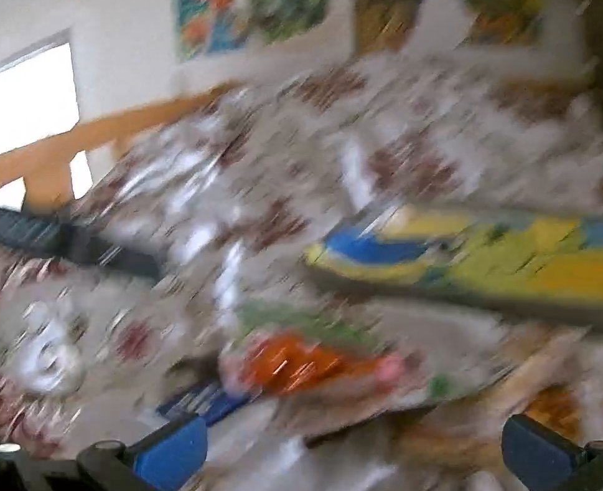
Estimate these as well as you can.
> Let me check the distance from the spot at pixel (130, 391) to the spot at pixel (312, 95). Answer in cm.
around 75.6 centimeters
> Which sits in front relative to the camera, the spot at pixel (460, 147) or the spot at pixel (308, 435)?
the spot at pixel (308, 435)
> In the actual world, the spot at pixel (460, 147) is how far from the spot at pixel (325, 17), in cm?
around 71.0 centimeters
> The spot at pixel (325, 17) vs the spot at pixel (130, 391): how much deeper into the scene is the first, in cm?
around 89.2 centimeters
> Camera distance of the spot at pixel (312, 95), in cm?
around 94.3 centimeters
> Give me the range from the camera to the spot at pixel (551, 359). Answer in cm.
around 30.1 centimeters
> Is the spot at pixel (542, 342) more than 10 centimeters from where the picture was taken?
yes
